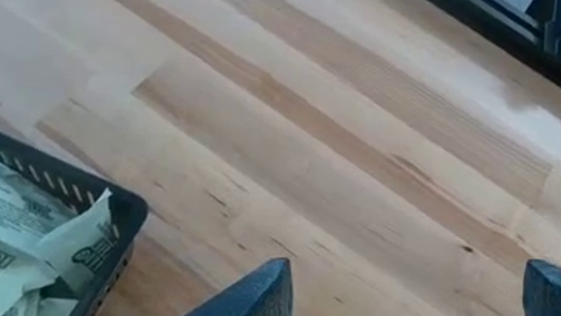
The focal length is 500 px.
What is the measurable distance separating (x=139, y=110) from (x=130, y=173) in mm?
39

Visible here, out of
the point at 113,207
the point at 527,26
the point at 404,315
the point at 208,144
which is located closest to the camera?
the point at 113,207

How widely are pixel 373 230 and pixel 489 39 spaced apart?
0.169 meters

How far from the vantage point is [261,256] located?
0.267 meters

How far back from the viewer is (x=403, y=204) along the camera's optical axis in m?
0.282

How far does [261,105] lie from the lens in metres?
0.308

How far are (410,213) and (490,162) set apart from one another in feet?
0.215

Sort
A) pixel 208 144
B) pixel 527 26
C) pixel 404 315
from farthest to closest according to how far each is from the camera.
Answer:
pixel 527 26 > pixel 208 144 > pixel 404 315

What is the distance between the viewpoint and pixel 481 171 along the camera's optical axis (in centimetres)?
29.3

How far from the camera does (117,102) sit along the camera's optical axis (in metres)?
0.305

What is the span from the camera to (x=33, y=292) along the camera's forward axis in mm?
207

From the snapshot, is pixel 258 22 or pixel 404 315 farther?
pixel 258 22

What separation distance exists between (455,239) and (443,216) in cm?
1.5

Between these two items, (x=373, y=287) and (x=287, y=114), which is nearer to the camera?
(x=373, y=287)

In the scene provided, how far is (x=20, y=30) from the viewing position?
0.323 m

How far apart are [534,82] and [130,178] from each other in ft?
0.868

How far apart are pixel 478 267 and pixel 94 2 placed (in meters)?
0.280

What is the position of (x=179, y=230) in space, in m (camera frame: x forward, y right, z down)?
(0.272, -0.051, 0.038)

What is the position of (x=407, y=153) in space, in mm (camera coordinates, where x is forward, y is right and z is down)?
(297, 77, -3)

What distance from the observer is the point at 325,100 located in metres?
0.311

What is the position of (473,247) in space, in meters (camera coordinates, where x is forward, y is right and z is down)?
(0.271, 0.111, 0.051)

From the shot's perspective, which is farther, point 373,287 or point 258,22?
point 258,22

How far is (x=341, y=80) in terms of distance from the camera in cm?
31.9
